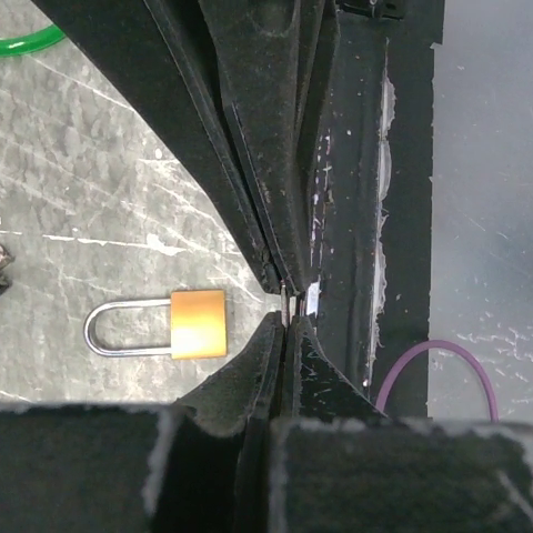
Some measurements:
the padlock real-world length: 4.6 in
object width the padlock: 1.8 in
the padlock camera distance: 15.7 in
